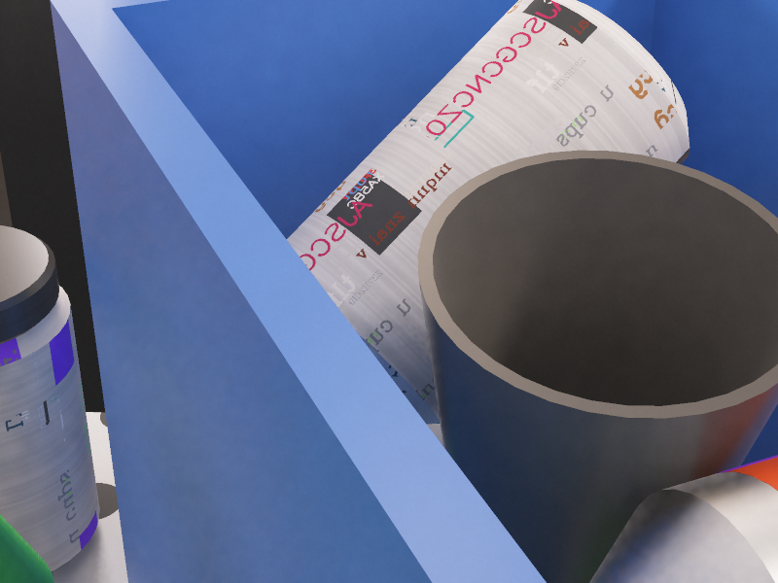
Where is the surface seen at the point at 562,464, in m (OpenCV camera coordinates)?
(0.033, 0.033, 0.268)

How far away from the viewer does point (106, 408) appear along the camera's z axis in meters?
0.449

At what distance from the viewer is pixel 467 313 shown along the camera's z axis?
313 millimetres

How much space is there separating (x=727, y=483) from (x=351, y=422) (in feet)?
0.257

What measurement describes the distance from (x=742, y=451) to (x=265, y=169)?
189 millimetres

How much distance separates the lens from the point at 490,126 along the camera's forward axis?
343mm

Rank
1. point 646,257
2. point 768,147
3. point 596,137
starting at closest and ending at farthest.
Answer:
point 646,257 → point 596,137 → point 768,147

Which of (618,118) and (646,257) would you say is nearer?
(646,257)

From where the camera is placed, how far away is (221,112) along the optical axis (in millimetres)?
404

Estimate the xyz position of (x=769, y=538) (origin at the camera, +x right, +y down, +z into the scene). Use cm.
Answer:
(6.4, 4.2, 23.7)

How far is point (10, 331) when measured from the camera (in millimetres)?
452

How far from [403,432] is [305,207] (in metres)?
0.225

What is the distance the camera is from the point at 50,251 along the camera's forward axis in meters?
0.478

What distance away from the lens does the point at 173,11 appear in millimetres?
384

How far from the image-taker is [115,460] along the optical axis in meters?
0.456

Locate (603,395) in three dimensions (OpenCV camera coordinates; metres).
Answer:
(0.052, 0.026, 0.343)

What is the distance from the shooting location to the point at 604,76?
1.126ft

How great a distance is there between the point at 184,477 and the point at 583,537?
0.105m

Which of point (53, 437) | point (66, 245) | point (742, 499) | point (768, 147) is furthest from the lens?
point (66, 245)

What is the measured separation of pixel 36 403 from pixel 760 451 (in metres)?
0.236

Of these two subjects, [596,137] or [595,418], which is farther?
[596,137]

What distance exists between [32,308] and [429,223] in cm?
20.8

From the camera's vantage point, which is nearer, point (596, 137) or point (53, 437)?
point (596, 137)
